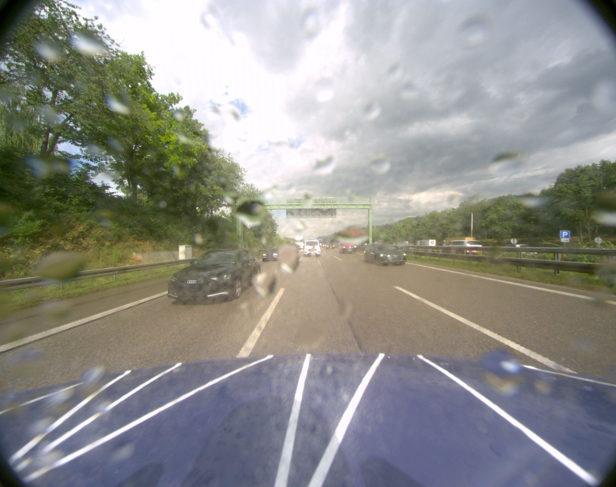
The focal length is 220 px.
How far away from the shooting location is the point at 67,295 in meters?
7.36

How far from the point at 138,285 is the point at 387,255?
1364cm

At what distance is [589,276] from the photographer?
20.4 feet

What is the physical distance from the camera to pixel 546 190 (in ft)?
174

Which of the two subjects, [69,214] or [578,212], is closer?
[69,214]

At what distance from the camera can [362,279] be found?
31.2 ft

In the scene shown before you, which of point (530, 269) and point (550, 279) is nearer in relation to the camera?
point (550, 279)

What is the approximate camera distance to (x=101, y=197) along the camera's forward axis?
54.4ft

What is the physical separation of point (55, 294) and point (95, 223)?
955 cm

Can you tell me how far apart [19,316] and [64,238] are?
8541 mm

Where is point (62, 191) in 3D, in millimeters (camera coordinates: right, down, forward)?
(-15366, -3409, 13473)

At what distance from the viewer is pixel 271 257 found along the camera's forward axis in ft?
66.2

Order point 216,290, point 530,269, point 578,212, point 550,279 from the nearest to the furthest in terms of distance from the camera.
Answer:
point 216,290 < point 550,279 < point 530,269 < point 578,212

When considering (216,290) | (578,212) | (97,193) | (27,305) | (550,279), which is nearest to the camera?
(216,290)

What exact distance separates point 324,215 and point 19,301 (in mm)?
30583

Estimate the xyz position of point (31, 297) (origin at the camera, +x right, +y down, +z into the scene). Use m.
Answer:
(-10.33, 1.91, 8.04)

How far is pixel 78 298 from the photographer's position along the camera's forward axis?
738cm

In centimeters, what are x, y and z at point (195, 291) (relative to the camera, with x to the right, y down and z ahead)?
(-284, 114, 542)

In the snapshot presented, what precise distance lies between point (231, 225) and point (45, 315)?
119 ft

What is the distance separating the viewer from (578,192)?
45162 millimetres

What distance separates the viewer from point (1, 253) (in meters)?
8.77

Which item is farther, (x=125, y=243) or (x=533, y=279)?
(x=125, y=243)

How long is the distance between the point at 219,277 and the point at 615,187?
5928 centimetres
